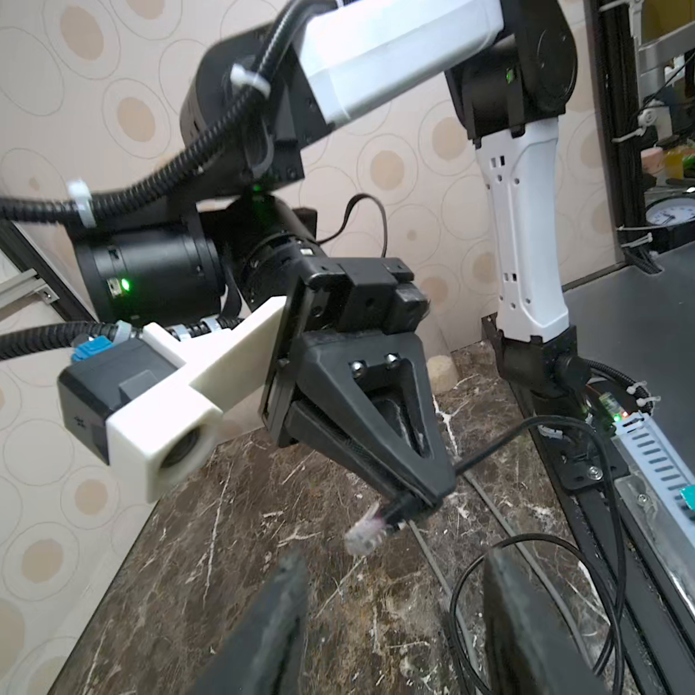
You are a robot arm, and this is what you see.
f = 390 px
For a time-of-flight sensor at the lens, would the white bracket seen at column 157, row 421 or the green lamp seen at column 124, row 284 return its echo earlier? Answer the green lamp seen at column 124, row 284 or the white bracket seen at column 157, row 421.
The white bracket
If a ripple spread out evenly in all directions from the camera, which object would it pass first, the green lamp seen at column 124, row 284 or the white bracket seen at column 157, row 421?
The white bracket
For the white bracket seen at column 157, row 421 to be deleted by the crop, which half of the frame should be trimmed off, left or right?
Left
